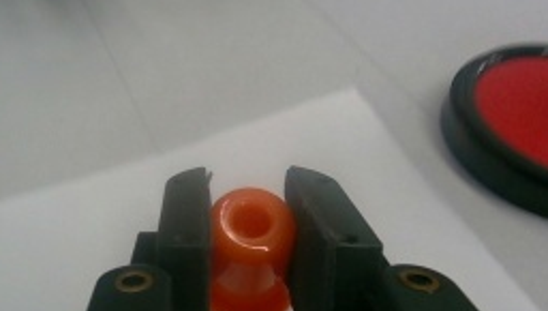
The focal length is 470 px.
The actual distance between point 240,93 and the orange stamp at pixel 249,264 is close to 10 cm.
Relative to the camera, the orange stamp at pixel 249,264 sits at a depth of 8 cm.
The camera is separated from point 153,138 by 16 cm.
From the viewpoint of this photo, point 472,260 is 13 cm away.
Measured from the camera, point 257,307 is 9 cm away.
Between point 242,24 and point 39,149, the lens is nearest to point 39,149.
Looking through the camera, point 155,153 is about 15 cm away.
